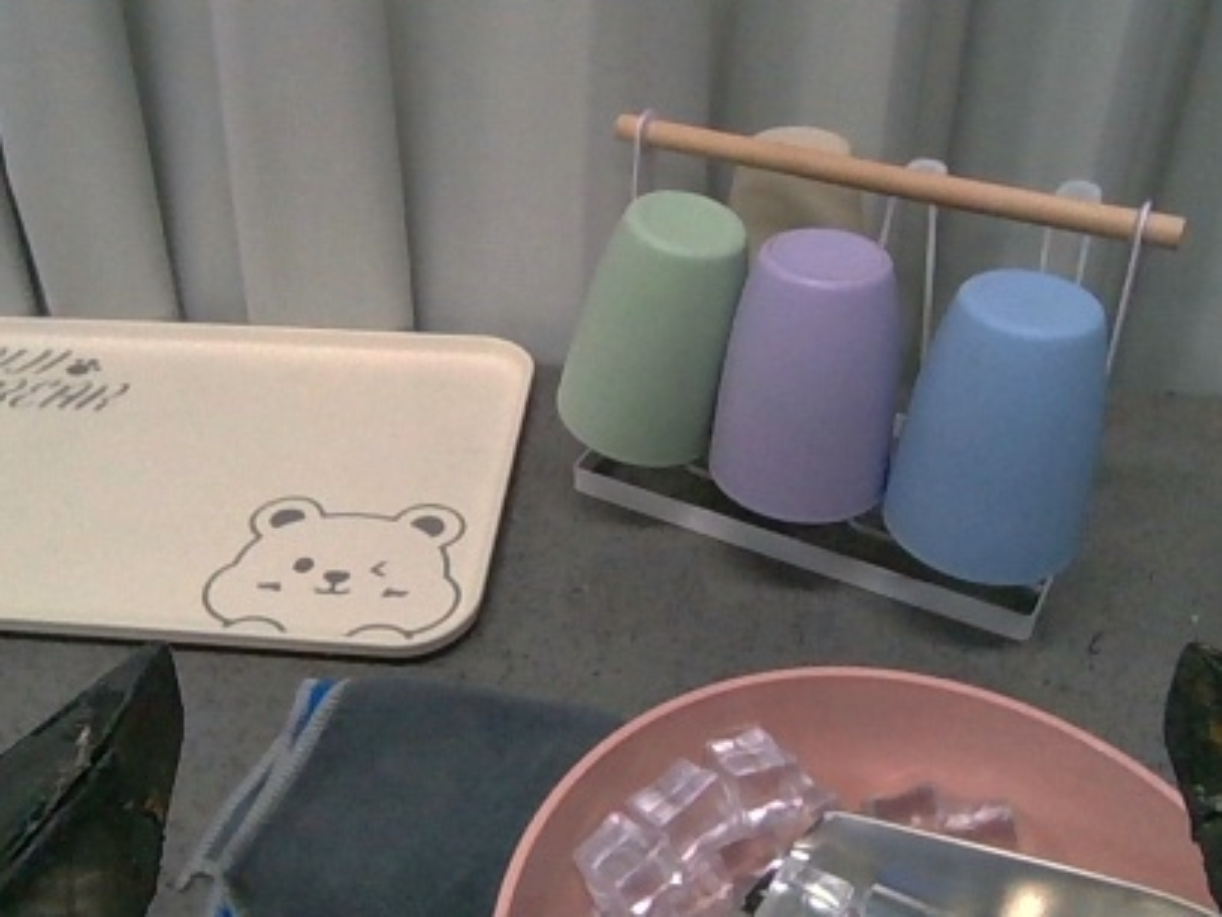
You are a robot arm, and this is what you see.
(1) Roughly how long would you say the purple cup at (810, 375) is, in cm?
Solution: 12.0 cm
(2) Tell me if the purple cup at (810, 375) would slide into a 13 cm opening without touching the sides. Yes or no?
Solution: yes
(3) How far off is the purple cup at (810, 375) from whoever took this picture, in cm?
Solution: 47.3 cm
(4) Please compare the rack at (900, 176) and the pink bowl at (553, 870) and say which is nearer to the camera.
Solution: the pink bowl
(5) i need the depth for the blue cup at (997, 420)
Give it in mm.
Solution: 437 mm
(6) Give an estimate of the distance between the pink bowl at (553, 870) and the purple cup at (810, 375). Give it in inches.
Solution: 9.0 in
